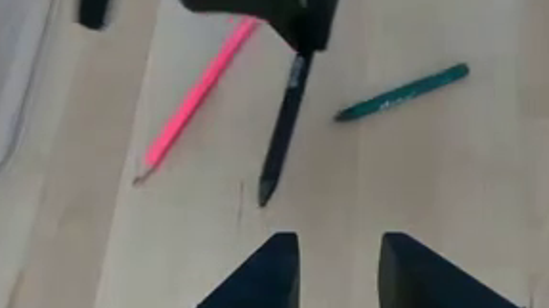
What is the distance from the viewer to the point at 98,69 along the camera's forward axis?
16.23 inches

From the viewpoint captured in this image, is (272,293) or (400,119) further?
(400,119)

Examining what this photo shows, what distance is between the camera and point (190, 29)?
1.370 ft

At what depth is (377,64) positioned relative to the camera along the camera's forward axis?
0.396m

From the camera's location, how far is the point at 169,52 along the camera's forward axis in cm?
41.3

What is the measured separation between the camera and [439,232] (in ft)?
1.156

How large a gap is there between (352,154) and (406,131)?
3.6 centimetres

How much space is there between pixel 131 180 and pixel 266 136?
8.7 centimetres

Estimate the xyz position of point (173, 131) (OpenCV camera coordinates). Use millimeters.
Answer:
(-63, -14, 387)

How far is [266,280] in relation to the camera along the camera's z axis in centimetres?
8.4

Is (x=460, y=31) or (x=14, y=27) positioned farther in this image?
(x=14, y=27)

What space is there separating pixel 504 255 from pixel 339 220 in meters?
0.094

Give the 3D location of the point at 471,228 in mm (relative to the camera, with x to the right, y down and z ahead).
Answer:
(113, 43, 352)

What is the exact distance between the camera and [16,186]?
38.6cm

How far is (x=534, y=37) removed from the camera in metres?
0.393

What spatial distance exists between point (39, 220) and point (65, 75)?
0.326 feet

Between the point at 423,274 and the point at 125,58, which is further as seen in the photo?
the point at 125,58

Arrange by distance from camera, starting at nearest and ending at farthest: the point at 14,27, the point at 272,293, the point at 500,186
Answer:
1. the point at 272,293
2. the point at 500,186
3. the point at 14,27

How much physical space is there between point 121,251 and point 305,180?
4.57 inches

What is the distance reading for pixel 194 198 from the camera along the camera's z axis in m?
0.373

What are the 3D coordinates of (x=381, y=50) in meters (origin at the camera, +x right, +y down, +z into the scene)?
(0.069, -0.067, 0.399)

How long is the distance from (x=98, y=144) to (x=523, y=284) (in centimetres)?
26.5

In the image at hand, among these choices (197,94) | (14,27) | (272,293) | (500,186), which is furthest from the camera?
(14,27)
